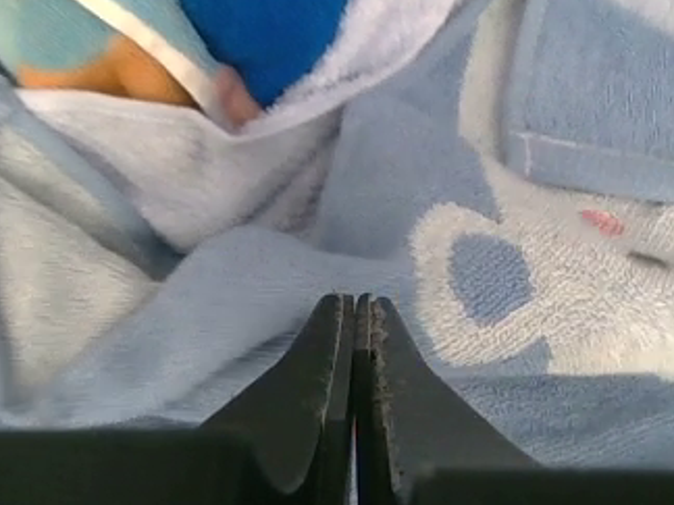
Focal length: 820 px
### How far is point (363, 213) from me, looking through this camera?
About 9.4 in

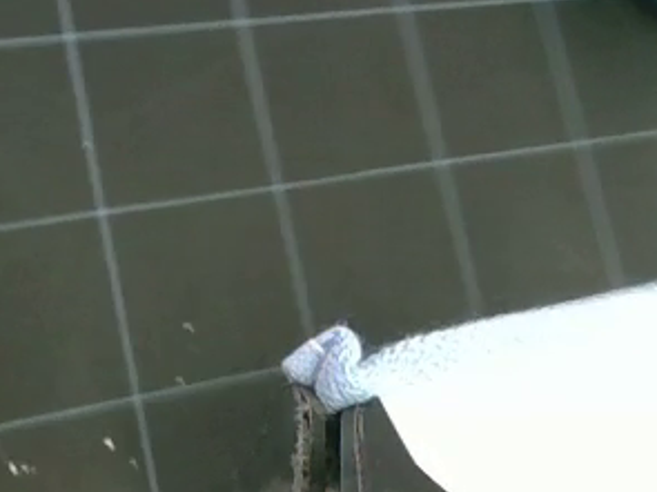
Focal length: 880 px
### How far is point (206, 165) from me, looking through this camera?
About 20.7 in

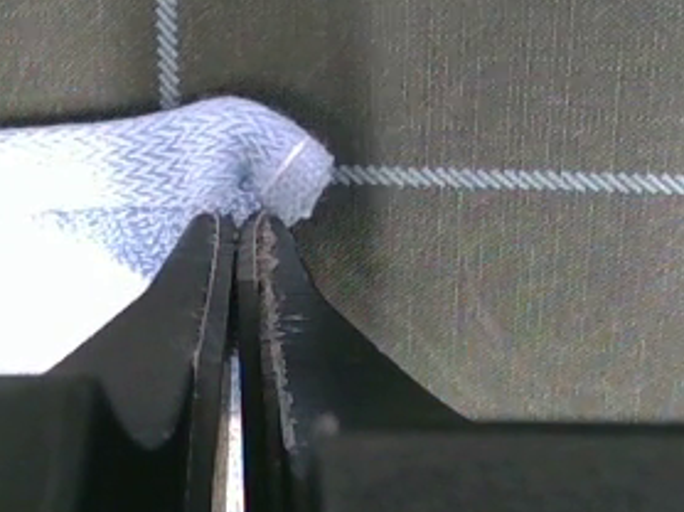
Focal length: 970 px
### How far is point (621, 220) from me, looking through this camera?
About 5.8 in

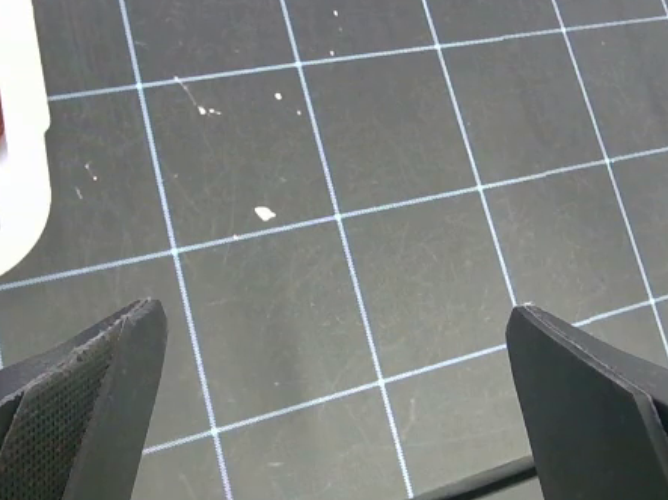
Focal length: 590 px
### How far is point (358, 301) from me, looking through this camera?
About 14.7 in

